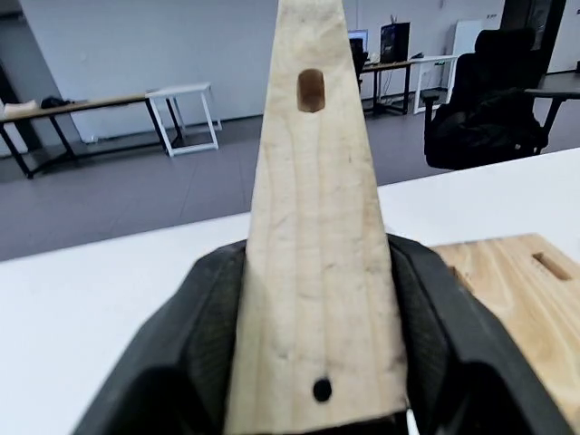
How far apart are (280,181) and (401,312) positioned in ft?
0.181

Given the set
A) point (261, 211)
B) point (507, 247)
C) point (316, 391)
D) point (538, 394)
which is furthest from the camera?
point (507, 247)

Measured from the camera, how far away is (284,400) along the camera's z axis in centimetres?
6.3

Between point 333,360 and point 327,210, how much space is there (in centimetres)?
4.3

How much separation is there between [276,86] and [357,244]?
0.072m

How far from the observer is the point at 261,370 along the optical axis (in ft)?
0.220

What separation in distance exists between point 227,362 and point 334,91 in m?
0.100

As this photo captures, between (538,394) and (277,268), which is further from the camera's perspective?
(277,268)

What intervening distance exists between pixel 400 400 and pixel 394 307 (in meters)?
0.020

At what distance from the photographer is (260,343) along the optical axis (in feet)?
0.230

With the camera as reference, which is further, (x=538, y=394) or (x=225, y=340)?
(x=225, y=340)

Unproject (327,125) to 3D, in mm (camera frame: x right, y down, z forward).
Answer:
(10, -39, 101)

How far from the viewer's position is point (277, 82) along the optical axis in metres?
0.109

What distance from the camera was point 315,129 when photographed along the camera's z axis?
0.101 metres

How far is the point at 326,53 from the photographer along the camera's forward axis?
0.112 metres

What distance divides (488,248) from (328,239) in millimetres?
250

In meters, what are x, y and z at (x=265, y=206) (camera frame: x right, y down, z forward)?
(-0.012, -0.009, 0.090)

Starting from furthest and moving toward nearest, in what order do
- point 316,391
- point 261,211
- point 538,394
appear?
point 261,211, point 316,391, point 538,394

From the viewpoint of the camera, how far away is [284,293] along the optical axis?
0.076m

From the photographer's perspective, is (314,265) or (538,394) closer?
(538,394)

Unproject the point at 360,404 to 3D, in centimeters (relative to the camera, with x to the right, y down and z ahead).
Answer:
(1.3, 3.9, 6.1)

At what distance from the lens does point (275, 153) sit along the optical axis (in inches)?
3.86

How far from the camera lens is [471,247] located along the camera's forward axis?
0.879 ft
